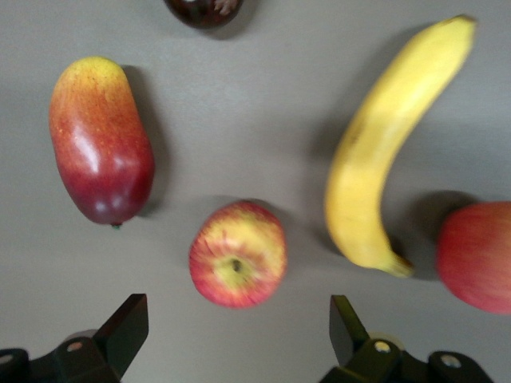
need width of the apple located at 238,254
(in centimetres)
6.6

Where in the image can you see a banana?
386,144

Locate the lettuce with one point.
no lettuce in view

